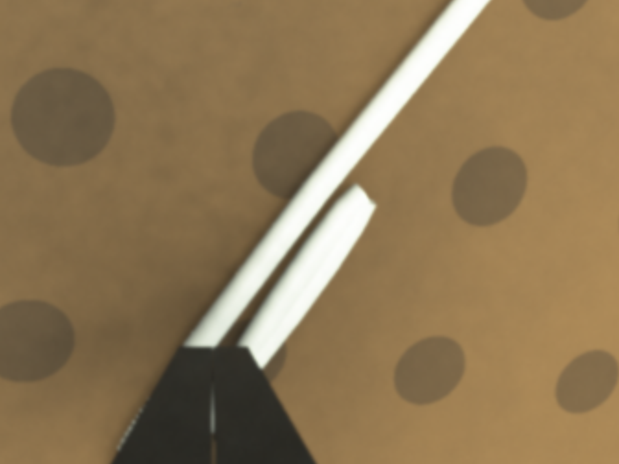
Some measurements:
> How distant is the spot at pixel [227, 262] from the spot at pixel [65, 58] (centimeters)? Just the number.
6.0
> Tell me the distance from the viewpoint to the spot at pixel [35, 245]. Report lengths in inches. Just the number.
5.6
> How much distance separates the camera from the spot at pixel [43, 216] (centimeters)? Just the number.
14.1
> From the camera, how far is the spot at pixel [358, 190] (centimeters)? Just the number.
16.0
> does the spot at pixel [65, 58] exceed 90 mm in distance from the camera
Yes
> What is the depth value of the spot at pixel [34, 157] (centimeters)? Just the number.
13.6
